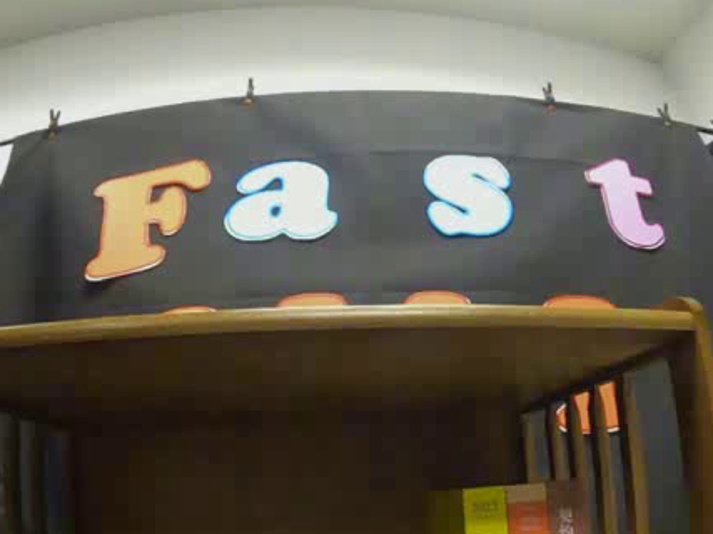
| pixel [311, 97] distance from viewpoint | 1.43 m |
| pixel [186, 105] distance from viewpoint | 1.43 m |
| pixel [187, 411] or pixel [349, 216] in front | pixel [187, 411] |
